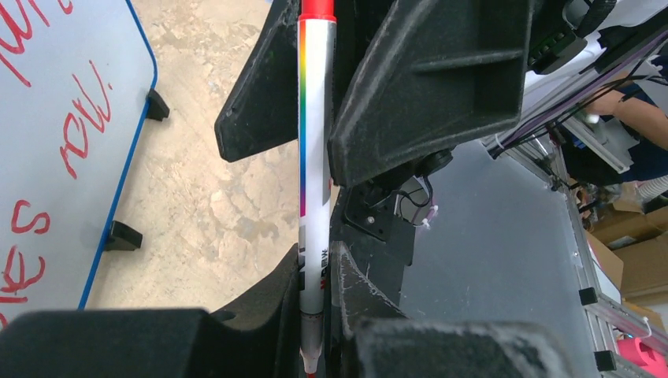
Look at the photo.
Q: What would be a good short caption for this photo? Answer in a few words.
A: Robot gripper holding a marker
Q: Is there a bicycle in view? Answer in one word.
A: No
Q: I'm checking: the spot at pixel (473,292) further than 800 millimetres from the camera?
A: no
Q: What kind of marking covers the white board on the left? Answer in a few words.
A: Red handwriting
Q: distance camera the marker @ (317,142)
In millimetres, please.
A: around 97 millimetres
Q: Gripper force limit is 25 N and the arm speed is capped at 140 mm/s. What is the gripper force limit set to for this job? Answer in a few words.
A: 25 N
